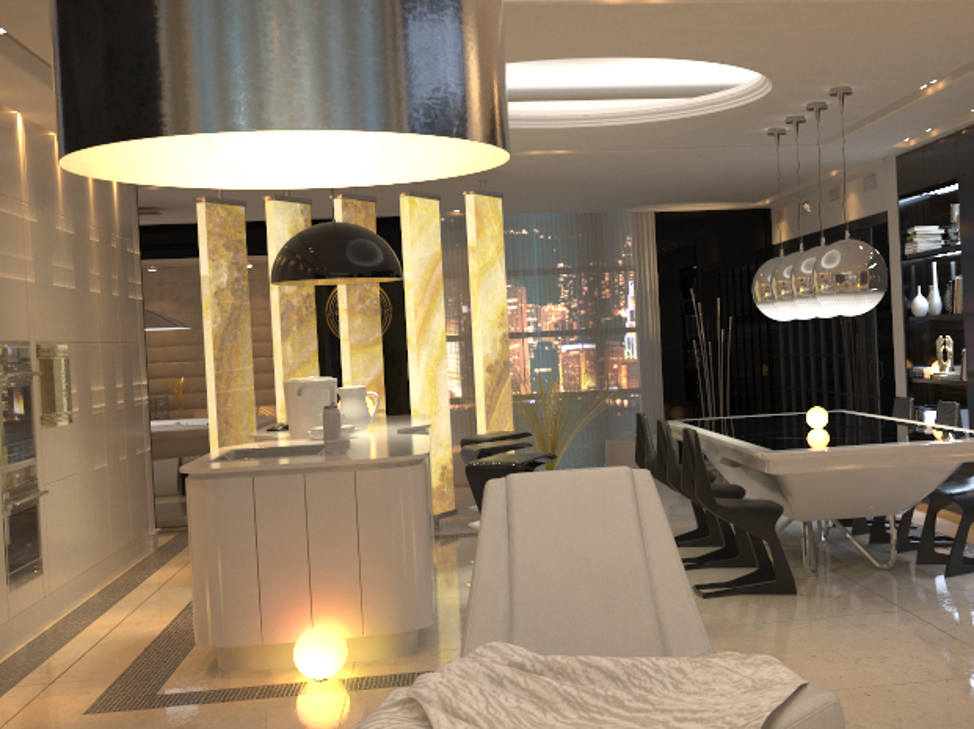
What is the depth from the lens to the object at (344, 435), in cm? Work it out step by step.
Opposite edges: (308, 434), (357, 434)
Physical span across the view ≈ 26.3 cm
Apparent span = 357 − 308 = 49 px
Focal length ≈ 1390 px
Distance = focal length × physical span / apparent span = 1390 × 26.3 / 49 = 746.1 cm
